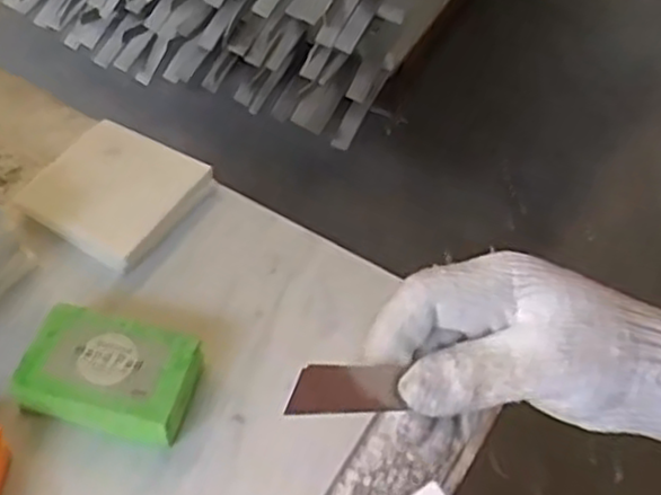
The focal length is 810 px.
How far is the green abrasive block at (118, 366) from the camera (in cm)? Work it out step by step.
Opposite edges: (26, 349), (193, 397)
Real size ≈ 10.1 cm
Apparent size = √((193 − 26)² + (397 − 349)²) = 174 px
Distance = focal length × real size / apparent size = 810 × 10.1 / 174 = 47.0 cm
